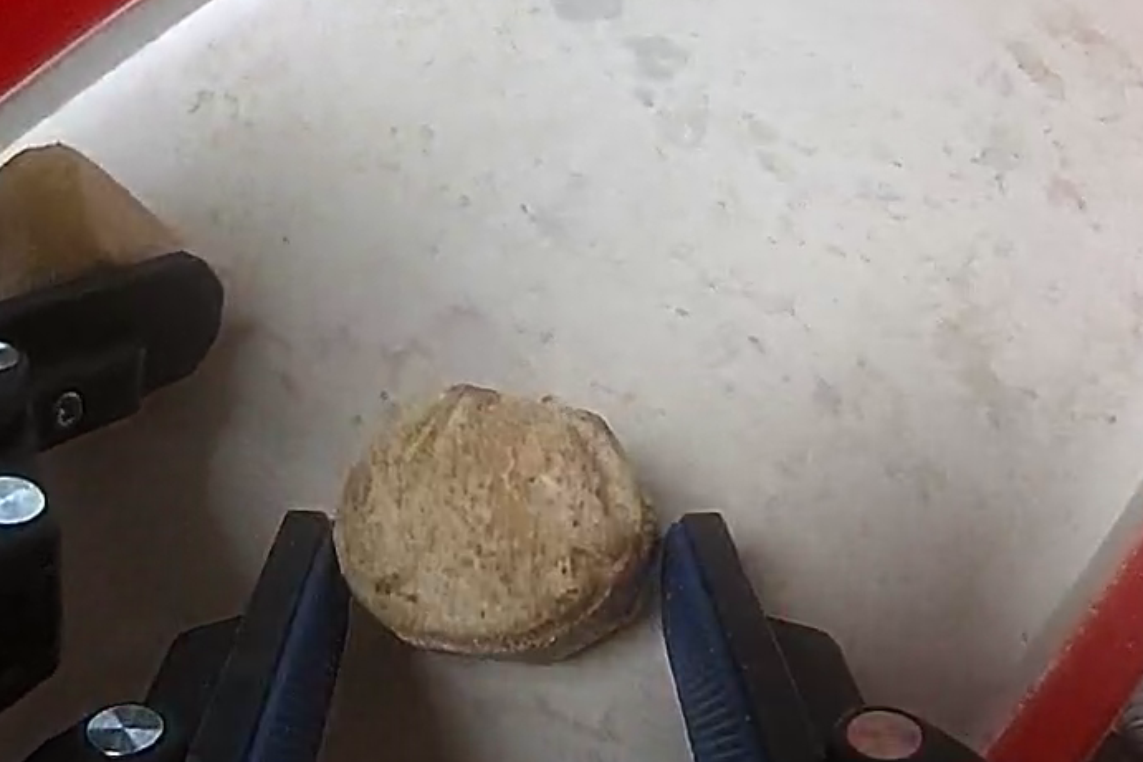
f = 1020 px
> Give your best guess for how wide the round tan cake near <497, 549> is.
Around 3.5 centimetres across.
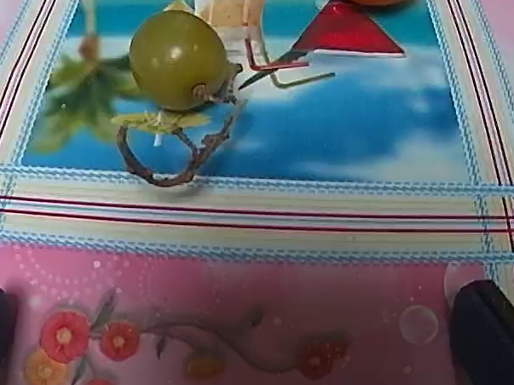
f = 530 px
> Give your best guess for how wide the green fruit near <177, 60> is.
Around 2.4 centimetres across.
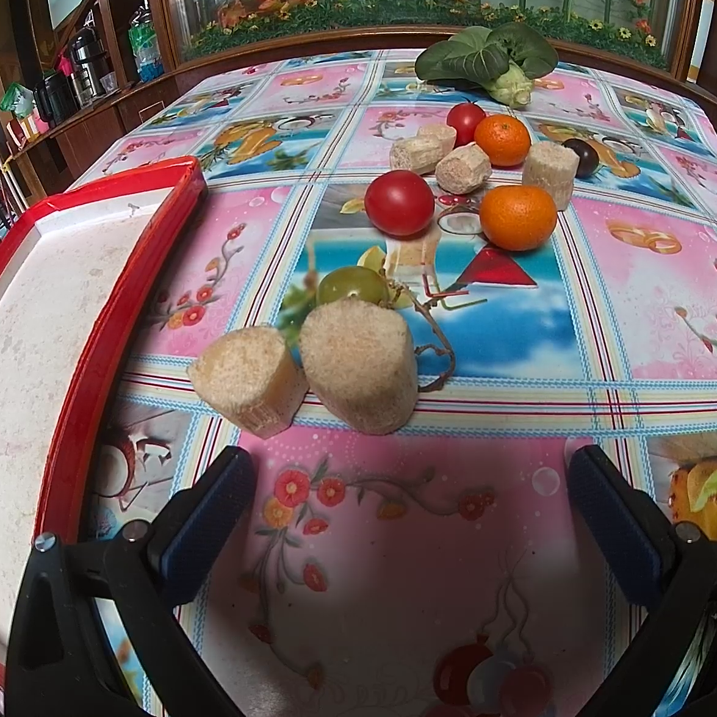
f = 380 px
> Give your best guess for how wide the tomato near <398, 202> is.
Around 3.1 centimetres across.
